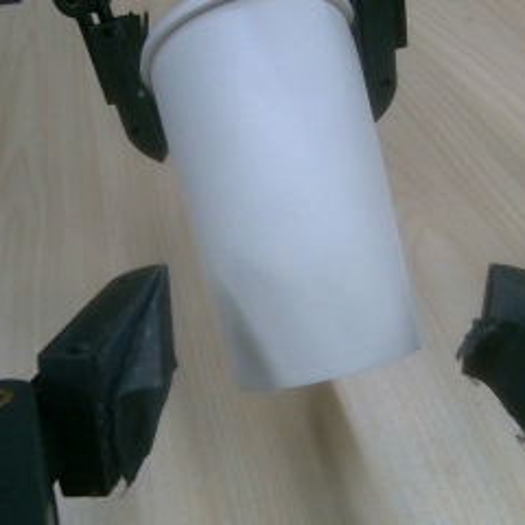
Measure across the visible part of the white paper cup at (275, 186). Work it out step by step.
True span ≈ 4.8 cm
Edge pixels: (188, 205), (380, 164)
Span in the image = √((380 − 188)² + (205 − 164)²) = 196 px
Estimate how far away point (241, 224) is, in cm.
10.8
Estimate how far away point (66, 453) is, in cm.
6.7
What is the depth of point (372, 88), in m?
0.132
